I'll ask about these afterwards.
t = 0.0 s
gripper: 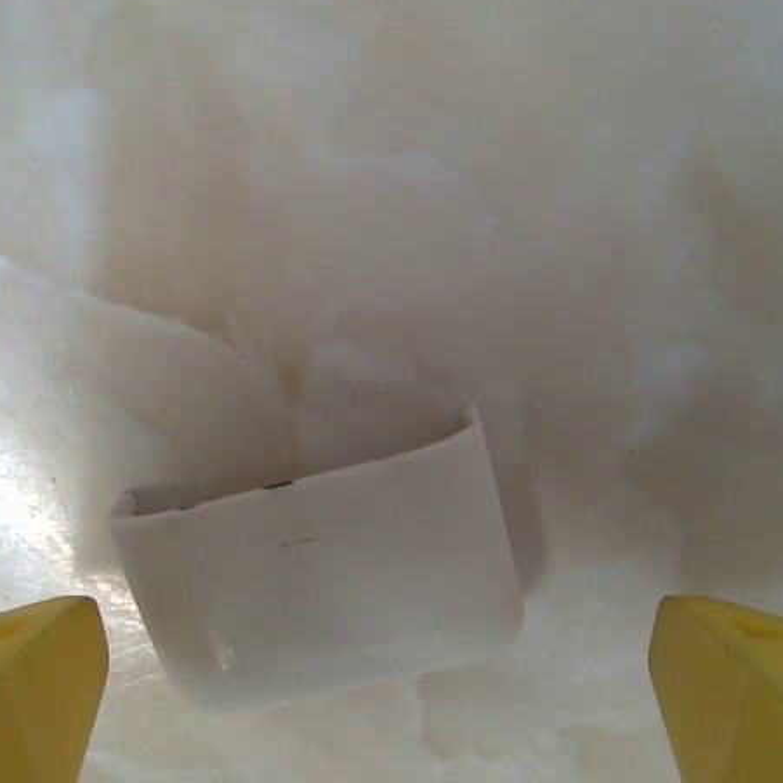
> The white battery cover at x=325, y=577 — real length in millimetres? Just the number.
53
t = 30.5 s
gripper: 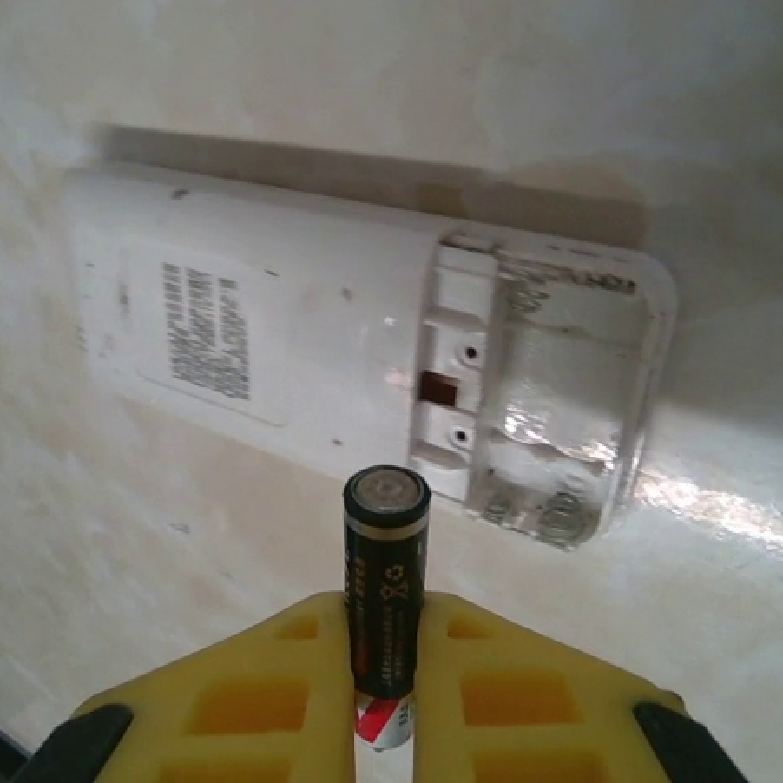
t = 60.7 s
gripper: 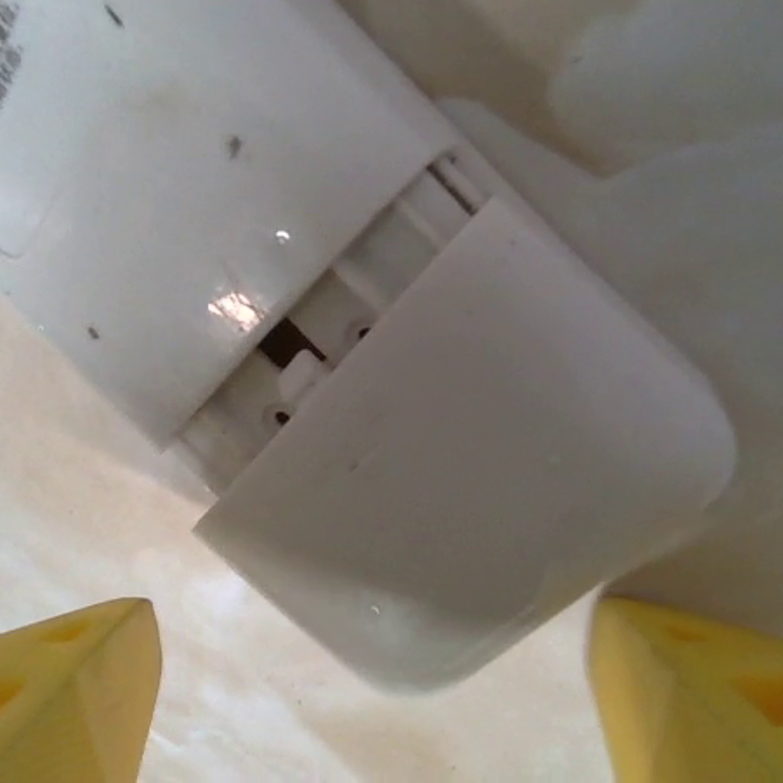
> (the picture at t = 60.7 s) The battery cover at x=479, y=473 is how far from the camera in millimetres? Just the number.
70
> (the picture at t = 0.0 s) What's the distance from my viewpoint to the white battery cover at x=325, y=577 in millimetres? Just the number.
94
